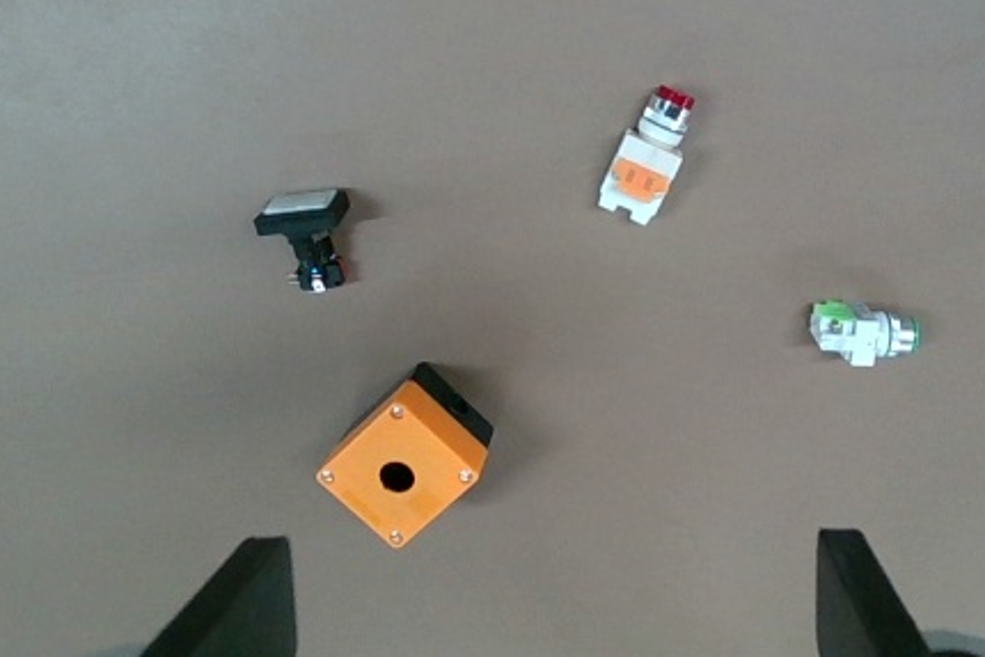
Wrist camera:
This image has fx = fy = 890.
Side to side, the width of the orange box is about 96 mm.
